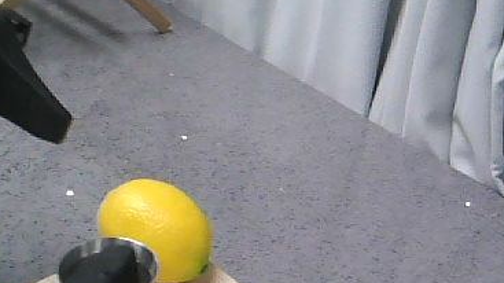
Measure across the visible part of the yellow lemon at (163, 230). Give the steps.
Physical span ≈ 8.5 cm
Opposite edges: (114, 188), (205, 266)
Span in pixels = √((205 - 114)² + (266 - 188)²) = 120 px
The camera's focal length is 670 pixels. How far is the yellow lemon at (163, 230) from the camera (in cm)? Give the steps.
Distance from the camera = focal length × physical span / span in pixels = 670 × 8.5 / 120 = 47.5 cm
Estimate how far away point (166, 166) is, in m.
0.647
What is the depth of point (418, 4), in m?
0.724
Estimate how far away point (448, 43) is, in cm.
71.9
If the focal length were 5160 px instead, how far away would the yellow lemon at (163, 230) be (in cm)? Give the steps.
Distance from the camera = focal length × physical span / span in pixels = 5160 × 8.5 / 120 = 365.5 cm
